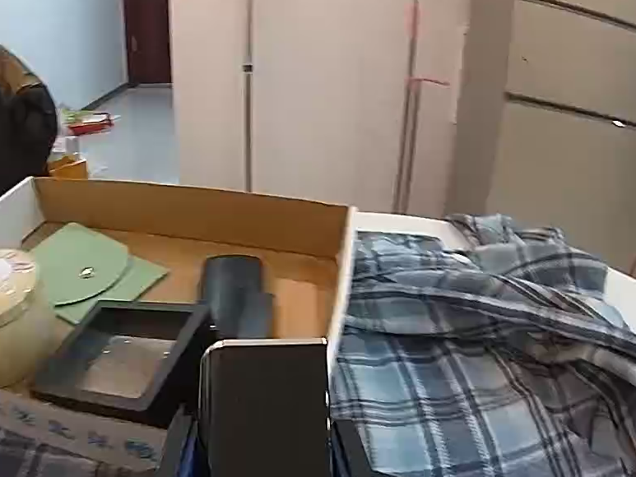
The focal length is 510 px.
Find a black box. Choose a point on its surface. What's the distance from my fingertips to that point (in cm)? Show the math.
Where the fingertips would meet: pixel (261, 442), depth ≈ 12.9 cm
Black box: pixel (264, 428), depth ≈ 10.4 cm
Ahead = object depth - fingertip depth = 10.4 - 12.9 = -2.5 cm
Right of the fingertips ≈ 0.0 cm
Down from the fingertips ≈ -1.0 cm
Straight-line distance = √(ahead² + right² + down²) = √((-2.5)² + 0.0² + (-1.0)²) = 2.7 cm
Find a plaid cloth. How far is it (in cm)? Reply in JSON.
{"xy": [546, 412], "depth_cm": 22.5}
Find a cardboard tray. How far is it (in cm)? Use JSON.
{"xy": [128, 445], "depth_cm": 18.7}
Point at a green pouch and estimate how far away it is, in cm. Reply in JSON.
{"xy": [87, 268], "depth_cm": 31.2}
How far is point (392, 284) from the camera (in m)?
0.282
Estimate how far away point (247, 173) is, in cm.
171.2
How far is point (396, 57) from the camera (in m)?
1.413
